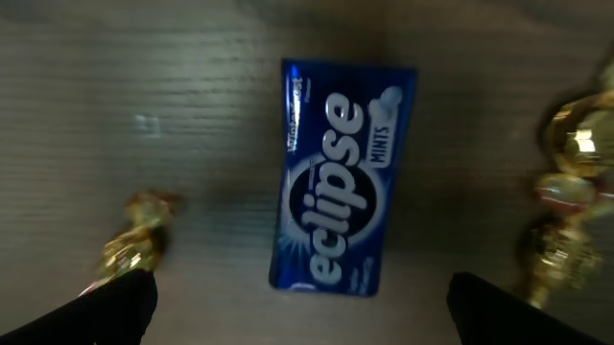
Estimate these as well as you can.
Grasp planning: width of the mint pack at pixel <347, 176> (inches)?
about 1.2 inches
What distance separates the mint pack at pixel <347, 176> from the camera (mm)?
about 90 millimetres
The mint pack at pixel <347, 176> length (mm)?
about 68 millimetres
